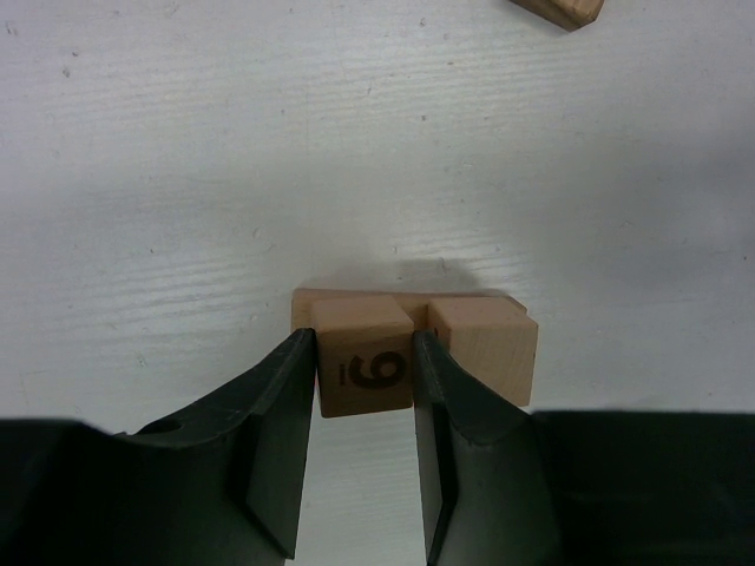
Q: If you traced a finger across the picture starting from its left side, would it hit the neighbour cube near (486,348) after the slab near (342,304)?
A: yes
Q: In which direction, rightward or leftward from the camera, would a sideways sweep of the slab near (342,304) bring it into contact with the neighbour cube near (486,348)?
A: rightward
